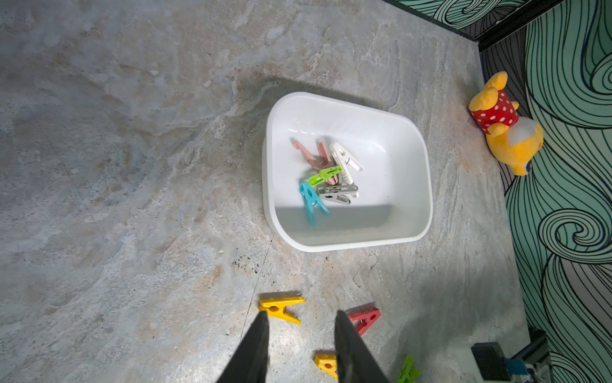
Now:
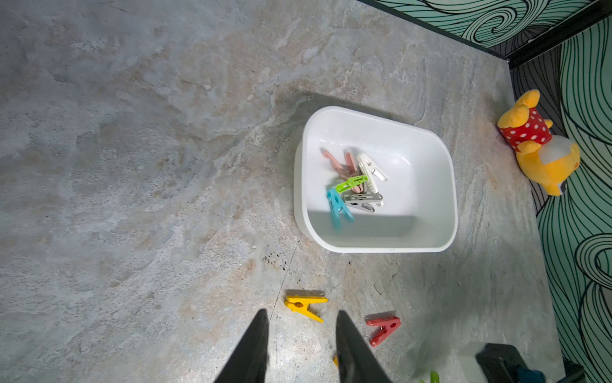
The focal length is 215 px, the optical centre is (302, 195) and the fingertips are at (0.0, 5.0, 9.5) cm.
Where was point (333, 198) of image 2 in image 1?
[306, 192]
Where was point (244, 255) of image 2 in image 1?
[210, 262]
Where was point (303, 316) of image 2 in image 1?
[279, 320]
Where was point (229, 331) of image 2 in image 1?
[197, 346]
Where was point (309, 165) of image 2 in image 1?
[276, 158]
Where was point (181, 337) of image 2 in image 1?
[140, 360]
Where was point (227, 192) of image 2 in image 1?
[186, 193]
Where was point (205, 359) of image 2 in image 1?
[171, 379]
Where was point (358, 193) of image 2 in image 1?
[332, 185]
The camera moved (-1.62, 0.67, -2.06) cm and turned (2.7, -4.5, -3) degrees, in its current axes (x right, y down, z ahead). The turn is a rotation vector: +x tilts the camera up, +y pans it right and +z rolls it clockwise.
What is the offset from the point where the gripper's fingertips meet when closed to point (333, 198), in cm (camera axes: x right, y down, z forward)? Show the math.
Match in image 1: (306, 192)
Lens distortion: small
Corrected for the turn = (306, 192) rotated by (-2.7, 4.5, 3) degrees = (323, 203)
Shift in x = 323 - 333 = -10 px
Pixels from centre = 323 - 302 = 21 px
Depth = (focal length * move right - pixels from centre * move ahead) / shift = (215 * (-1.62) - 21 * (-2.06)) / (-10) = (-348.3 - (-43.26)) / (-10) = -305.04 / (-10) = 30.5 cm
Right of the camera ≈ 4.5 cm
Down from the camera ≈ 0.3 cm
From the fingertips = (right, down, depth) - fingertips = (4.5, 0.3, 30.5) - (0.0, 5.0, 9.5) = (4.5, -4.7, 21.0) cm
If I closed now, would that point be between the fingertips? no
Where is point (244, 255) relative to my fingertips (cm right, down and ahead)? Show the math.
Match in image 1: (210, 262)
Lens distortion: small
Corrected for the turn = (210, 262) rotated by (-2.7, 4.5, 3) degrees = (225, 267)
Shift in x = 225 - 244 = -19 px
Pixels from centre = 225 - 302 = -77 px
Depth = (focal length * move right - pixels from centre * move ahead) / shift = (215 * (-1.62) - (-77) * (-2.06)) / (-19) = (-348.3 - 158.62) / (-19) = -506.92 / (-19) = 26.7 cm
Right of the camera ≈ -7.2 cm
Down from the camera ≈ 7.0 cm
From the fingertips = (right, down, depth) - fingertips = (-7.2, 7.0, 26.7) - (0.0, 5.0, 9.5) = (-7.2, 2.0, 17.2) cm
If I closed now, would that point be between the fingertips? no
